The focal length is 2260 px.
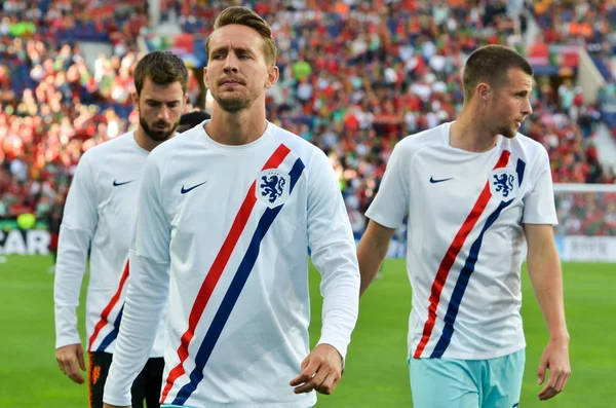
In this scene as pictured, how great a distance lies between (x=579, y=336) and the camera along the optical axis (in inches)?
1176

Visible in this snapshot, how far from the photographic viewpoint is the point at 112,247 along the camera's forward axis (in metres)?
10.3

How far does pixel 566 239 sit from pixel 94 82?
2021 cm

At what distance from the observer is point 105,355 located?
10.5m

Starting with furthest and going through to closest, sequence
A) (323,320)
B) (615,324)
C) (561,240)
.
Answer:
(561,240), (615,324), (323,320)

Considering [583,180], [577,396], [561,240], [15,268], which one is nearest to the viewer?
[577,396]

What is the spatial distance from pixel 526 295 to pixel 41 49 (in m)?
34.3

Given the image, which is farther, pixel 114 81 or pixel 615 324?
pixel 114 81

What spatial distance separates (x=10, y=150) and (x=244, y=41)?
181 feet

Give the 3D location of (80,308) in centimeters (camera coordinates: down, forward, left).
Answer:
(157, 3397, 341)

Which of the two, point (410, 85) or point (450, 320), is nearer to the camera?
point (450, 320)

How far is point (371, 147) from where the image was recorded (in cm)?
6900

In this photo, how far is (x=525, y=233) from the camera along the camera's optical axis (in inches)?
391

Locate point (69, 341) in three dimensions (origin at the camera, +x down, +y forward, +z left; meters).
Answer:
(0.62, 10.23, 1.08)

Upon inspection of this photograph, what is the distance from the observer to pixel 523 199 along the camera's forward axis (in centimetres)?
987

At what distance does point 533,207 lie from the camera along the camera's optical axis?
981cm

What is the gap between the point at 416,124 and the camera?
72187 millimetres

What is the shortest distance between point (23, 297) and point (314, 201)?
30.1 m

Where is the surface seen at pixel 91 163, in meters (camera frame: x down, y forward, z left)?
(-0.19, 10.52, 1.01)

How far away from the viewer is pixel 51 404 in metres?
19.8

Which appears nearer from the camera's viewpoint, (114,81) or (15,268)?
(15,268)

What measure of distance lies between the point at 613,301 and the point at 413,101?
119 ft

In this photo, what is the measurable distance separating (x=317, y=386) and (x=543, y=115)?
68.8 m
